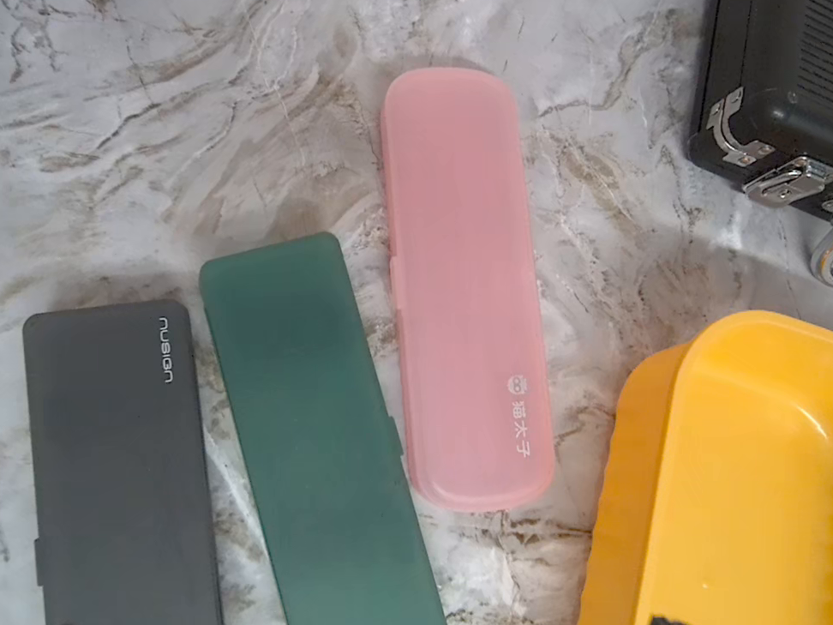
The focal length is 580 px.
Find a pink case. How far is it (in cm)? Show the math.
Position in the image: (455, 183)
Endpoints: (445, 68), (485, 510)
Apparent size = sqrt((485 - 445)**2 + (510 - 68)**2) = 444 px
Actual size ~ 21.7 cm
Distance from the camera = focal length * actual size / apparent size = 580 * 21.7 / 444 = 28.3 cm
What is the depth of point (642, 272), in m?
0.337
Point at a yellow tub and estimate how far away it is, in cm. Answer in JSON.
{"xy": [793, 453], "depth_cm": 33.3}
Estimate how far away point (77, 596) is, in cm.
23.6
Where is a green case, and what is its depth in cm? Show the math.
Position in the image: (296, 361)
Endpoints: (253, 492), (400, 454)
Apparent size = sqrt((400 - 253)**2 + (492 - 454)**2) = 152 px
Actual size ~ 7.0 cm
Distance from the camera = focal length * actual size / apparent size = 580 * 7.0 / 152 = 26.7 cm
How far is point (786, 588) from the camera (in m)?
0.320
